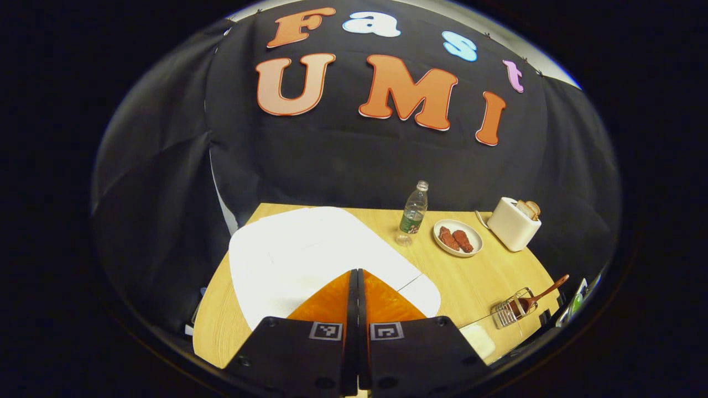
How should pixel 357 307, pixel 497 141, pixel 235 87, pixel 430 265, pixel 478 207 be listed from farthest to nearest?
pixel 478 207 → pixel 497 141 → pixel 235 87 → pixel 430 265 → pixel 357 307

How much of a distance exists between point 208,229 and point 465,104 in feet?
4.25

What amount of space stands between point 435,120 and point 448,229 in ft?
1.45

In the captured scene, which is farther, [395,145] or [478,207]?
[478,207]

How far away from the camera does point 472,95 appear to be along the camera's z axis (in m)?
0.46

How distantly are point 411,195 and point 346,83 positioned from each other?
0.47 meters

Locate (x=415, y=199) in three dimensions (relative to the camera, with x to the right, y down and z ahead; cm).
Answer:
(14.5, -0.3, 41.3)

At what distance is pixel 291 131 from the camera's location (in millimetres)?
562

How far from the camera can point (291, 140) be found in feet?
1.90

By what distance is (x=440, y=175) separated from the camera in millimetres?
647

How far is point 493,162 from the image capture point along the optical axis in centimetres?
60.4

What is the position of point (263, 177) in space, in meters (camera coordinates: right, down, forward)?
(-0.383, -0.109, 0.664)

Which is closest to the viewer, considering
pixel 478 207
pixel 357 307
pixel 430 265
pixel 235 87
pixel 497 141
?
pixel 357 307

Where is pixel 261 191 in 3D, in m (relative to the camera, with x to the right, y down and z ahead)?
(-0.418, -0.047, 0.708)

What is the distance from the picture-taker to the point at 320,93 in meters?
0.49

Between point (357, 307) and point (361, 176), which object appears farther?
point (361, 176)

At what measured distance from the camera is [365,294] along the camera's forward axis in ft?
0.34

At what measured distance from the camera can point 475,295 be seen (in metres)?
0.28

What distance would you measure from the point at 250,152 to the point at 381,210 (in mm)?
595

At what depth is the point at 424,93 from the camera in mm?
481

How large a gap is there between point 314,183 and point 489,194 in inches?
32.25

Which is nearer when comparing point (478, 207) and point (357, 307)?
point (357, 307)

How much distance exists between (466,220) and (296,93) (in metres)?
0.86
